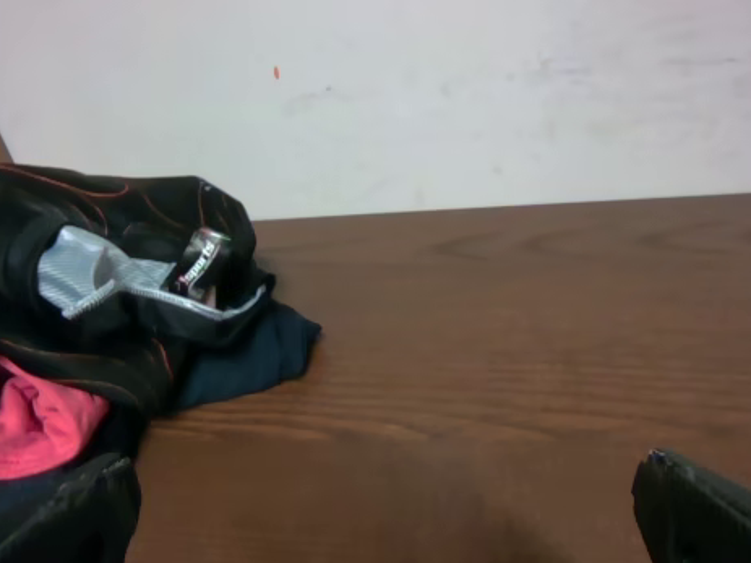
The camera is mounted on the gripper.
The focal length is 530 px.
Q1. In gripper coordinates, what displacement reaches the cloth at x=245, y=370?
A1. 100 mm left, 139 mm down, 236 mm forward.

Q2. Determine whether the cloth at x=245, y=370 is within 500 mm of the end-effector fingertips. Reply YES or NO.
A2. YES.

